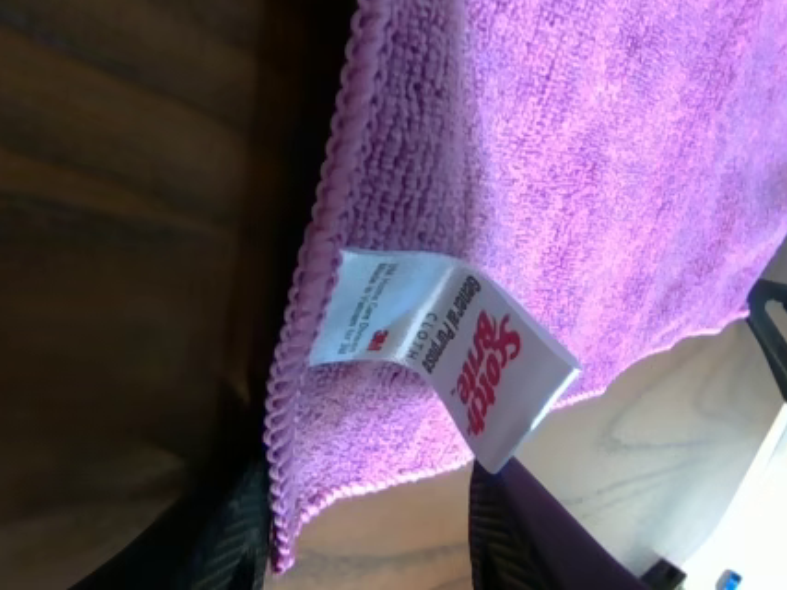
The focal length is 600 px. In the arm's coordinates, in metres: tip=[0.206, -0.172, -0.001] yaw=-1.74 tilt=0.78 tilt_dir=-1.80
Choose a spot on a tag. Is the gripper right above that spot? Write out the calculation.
Tag: pixel (421, 314)
Spot straight below the gripper: (330, 446)
Gap right in the picture ≈ 0.015 m
Gap up in the picture ≈ 0.022 m
Picture right, in the arm's axes = (cos(yaw), sin(yaw)) = (cos(-1.74), sin(-1.74)) = (-0.168, -0.986)
Picture up, in the arm's axes = (-sin(yaw), cos(yaw)) = (0.986, -0.168)
Move = gap right · picture right + gap up · picture up = 0.015 · (-0.168, -0.986) + 0.022 · (0.986, -0.168) = (0.019, -0.018) m
Target = tip + move = (0.206, -0.172) + (0.019, -0.018) = (0.225, -0.190) m
Length of the move = √(0.019² + (-0.018)²) = 0.026 m
Lined up (within 0.02 m)? 0.026 ≥ 0.02, so no
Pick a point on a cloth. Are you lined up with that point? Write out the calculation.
Cloth: pixel (596, 76)
Spot straight below the gripper: (330, 446)
Gap right in the picture ≈ 0.069 m
Gap up in the picture ≈ 0.050 m
Picture right, in the arm's axes = (cos(yaw), sin(yaw)) = (cos(-1.74), sin(-1.74)) = (-0.168, -0.986)
Picture up, in the arm's axes = (-sin(yaw), cos(yaw)) = (0.986, -0.168)
Move = gap right · picture right + gap up · picture up = 0.069 · (-0.168, -0.986) + 0.050 · (0.986, -0.168) = (0.038, -0.076) m
Target = tip + move = (0.206, -0.172) + (0.038, -0.076) = (0.244, -0.248) m
Length of the move = √(0.038² + (-0.076)²) = 0.085 m
Lined up (within 0.02 m)? 0.085 ≥ 0.02, so no
